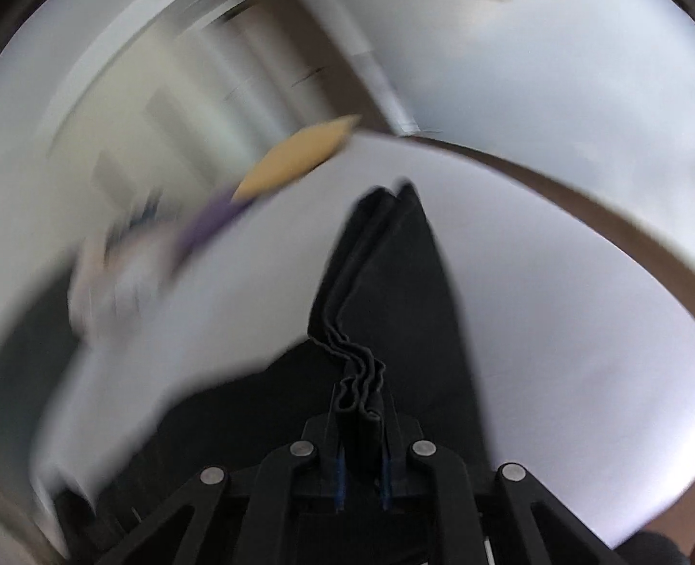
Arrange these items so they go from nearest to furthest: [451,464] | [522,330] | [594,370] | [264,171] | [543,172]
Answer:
[451,464], [594,370], [522,330], [264,171], [543,172]

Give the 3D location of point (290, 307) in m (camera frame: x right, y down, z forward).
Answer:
(-0.072, 0.031, 0.372)

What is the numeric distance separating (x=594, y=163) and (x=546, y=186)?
1.178 feet

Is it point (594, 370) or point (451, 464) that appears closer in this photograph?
point (451, 464)

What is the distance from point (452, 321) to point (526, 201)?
174 millimetres

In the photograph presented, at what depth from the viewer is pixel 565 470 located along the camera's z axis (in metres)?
0.10

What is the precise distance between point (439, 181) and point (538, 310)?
0.894ft

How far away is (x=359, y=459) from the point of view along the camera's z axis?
0.09 metres

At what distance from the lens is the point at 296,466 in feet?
0.22

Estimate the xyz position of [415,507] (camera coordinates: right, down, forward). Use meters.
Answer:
(0.018, 0.059, 0.060)

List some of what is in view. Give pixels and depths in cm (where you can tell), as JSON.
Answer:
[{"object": "bed", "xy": [574, 317], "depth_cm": 16.0}, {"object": "yellow pillow", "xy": [300, 158], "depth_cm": 87.2}, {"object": "pants", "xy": [406, 279]}, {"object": "wooden floor strip", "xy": [599, 211]}]

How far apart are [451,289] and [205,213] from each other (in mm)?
1087

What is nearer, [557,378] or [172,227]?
[557,378]

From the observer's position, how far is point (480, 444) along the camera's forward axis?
0.14 meters

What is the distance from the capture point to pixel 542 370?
0.15 meters

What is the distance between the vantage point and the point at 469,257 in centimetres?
26.1

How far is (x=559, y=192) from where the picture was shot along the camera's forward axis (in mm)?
1155

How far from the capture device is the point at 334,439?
83 millimetres
